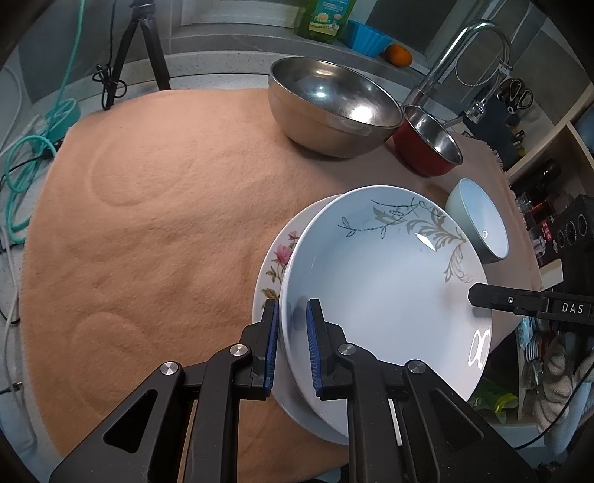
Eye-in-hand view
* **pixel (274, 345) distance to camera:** 8.7 cm.
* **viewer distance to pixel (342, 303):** 14.6 cm.
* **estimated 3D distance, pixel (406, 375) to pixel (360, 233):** 11.5 cm.
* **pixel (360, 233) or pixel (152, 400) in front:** Pixel (152, 400).
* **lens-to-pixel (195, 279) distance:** 14.9 cm.
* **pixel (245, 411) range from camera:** 12.2 cm.
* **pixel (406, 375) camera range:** 6.2 cm.
